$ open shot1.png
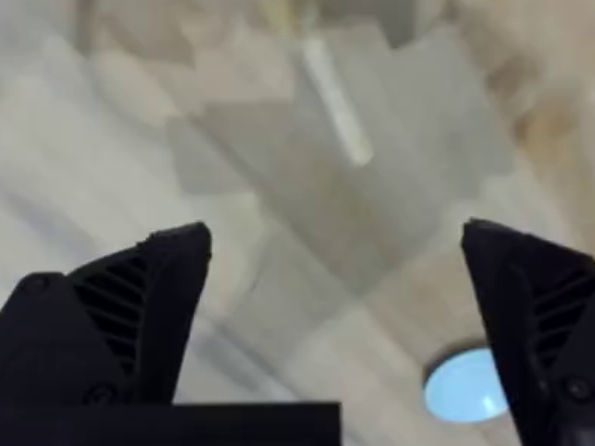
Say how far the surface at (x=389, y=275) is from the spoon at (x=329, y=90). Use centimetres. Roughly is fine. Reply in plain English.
Somewhere around 13 cm.
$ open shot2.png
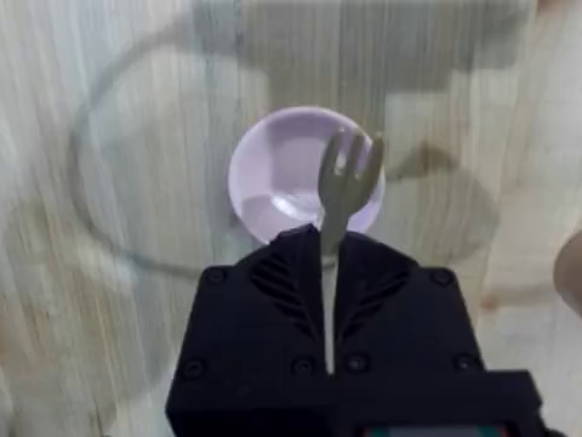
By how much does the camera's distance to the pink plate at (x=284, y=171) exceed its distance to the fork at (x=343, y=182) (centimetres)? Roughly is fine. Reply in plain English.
About 4 cm.
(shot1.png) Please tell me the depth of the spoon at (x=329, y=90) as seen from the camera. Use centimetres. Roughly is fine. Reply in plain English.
The depth is 28 cm.
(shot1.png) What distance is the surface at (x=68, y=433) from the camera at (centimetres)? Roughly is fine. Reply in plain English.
Somewhere near 10 cm.
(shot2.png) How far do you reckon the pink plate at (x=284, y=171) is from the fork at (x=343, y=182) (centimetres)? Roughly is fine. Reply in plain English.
About 5 cm apart.
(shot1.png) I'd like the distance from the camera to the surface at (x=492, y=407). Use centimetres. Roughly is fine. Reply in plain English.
Roughly 42 cm from the viewpoint.
